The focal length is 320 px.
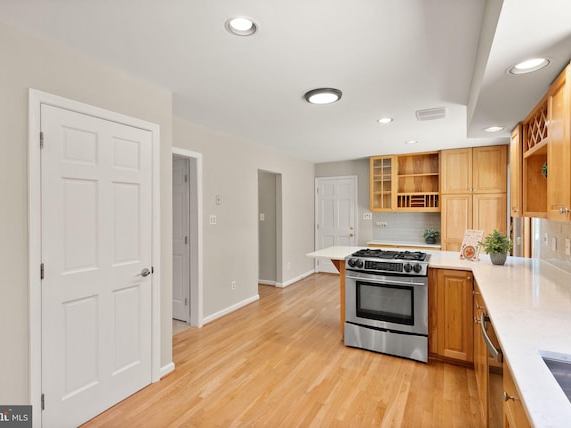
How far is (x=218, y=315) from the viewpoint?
407cm

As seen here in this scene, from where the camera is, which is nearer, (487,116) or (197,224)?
(487,116)

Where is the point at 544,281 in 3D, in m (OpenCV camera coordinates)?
(1.80, 0.47, 2.22)

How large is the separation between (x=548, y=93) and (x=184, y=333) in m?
3.77

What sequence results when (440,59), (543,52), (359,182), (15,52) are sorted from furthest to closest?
(359,182) → (440,59) → (15,52) → (543,52)

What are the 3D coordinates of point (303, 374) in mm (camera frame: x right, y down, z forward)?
(151, 1354, 2687)

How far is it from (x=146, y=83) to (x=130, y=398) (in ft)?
7.73

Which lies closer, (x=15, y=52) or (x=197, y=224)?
(x=15, y=52)

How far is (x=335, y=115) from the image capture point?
331cm

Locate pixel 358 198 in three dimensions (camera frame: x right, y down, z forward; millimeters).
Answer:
(1440, -306, 6293)

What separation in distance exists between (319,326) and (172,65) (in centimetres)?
309

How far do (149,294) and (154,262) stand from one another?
9.7 inches

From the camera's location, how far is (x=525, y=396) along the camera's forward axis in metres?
0.88

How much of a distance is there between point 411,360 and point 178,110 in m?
3.28

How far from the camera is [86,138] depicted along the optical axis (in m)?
2.04

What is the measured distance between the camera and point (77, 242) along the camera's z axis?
200 centimetres

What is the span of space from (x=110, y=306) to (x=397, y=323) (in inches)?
95.9

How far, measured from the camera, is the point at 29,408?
1.77 metres

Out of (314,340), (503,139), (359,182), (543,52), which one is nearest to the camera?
(543,52)

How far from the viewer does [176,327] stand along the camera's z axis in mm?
3765

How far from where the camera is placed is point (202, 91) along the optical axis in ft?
8.73

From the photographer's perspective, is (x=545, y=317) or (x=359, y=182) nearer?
(x=545, y=317)

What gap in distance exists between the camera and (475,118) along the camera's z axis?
8.25ft
